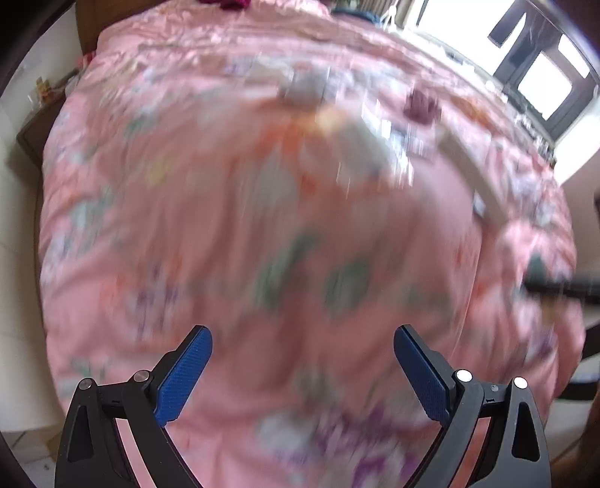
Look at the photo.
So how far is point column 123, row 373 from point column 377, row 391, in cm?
Approximately 23.6 cm
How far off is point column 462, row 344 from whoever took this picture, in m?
Approximately 0.150 m
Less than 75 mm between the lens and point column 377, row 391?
Nope
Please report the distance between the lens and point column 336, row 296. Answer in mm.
Approximately 162 mm
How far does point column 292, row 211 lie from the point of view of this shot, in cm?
Approximately 15.7 cm
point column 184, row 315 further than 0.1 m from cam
Yep
